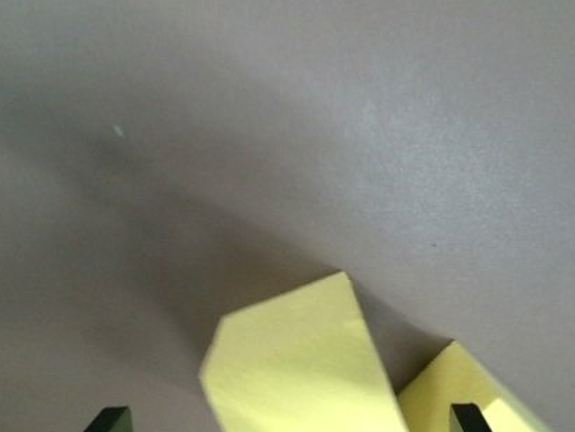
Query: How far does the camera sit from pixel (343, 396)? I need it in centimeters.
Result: 17.9 cm
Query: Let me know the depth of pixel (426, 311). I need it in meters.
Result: 0.237 m
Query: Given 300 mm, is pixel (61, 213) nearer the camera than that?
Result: yes
